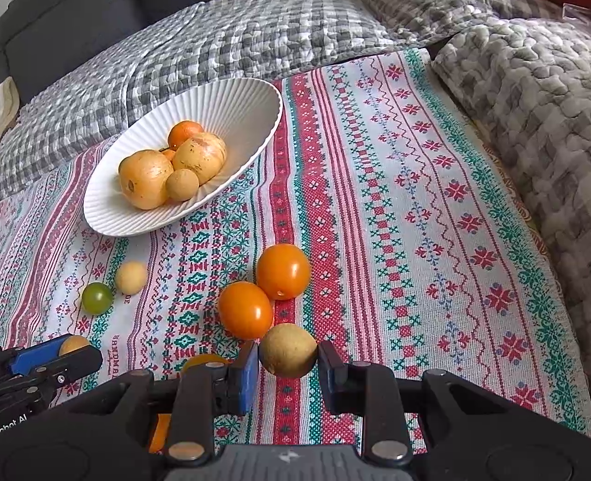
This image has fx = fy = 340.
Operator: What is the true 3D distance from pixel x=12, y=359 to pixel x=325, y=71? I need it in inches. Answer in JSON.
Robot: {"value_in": 14.8}
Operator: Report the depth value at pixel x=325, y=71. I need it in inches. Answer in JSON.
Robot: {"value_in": 12.9}
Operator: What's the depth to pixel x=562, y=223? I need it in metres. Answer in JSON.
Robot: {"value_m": 0.172}
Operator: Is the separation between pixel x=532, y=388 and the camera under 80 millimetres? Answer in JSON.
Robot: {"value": false}
